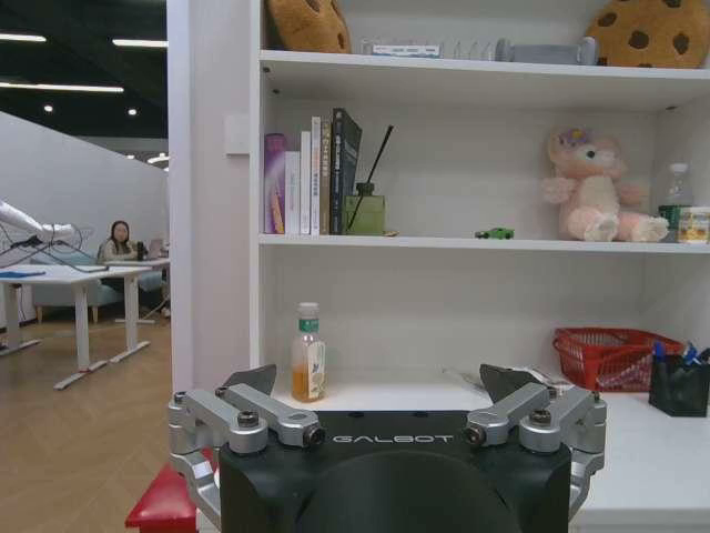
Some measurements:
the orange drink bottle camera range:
35.0 in
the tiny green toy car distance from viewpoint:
36.5 in
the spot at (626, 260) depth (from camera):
44.4 in
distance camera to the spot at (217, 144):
42.2 in
